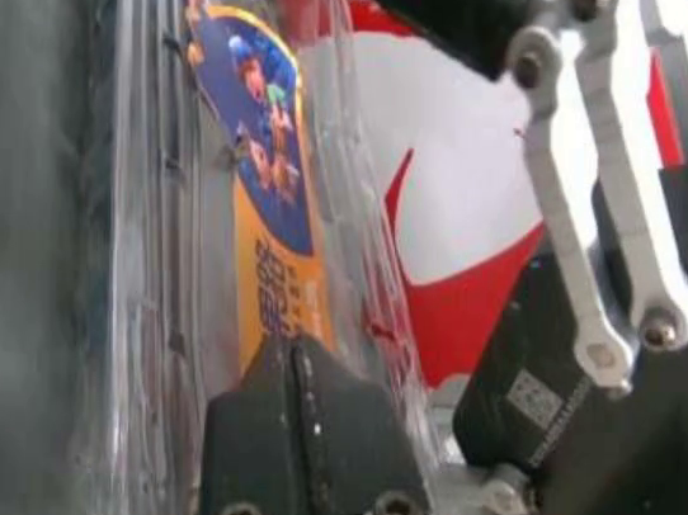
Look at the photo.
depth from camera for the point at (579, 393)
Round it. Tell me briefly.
Seen from the camera, the point at (579, 393) lies at a depth of 0.14 m.

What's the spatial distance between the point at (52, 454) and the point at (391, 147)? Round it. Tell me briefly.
Between the point at (52, 454) and the point at (391, 147), the distance is 0.24 m.

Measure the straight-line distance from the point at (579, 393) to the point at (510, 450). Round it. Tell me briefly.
Measured point to point, the point at (579, 393) and the point at (510, 450) are 0.02 m apart.

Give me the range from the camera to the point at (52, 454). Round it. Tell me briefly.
The distance between the lens and the point at (52, 454) is 0.11 m.

